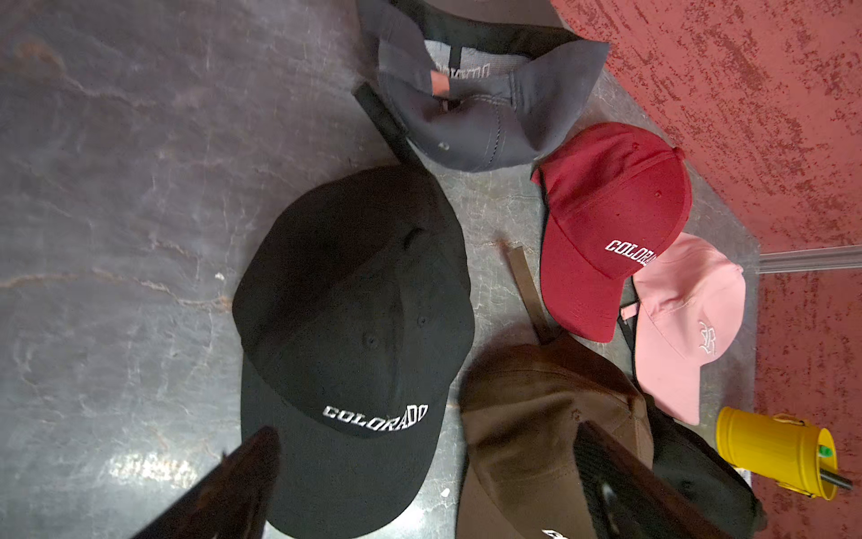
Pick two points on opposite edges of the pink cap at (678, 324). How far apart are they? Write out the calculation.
Physical size: about 15.5 cm
Opposite edges: (638, 307), (729, 346)
Apparent size = sqrt((729 - 638)^2 + (346 - 307)^2) = 99 px
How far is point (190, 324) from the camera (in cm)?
21.3
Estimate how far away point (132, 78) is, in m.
0.21
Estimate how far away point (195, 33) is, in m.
0.23
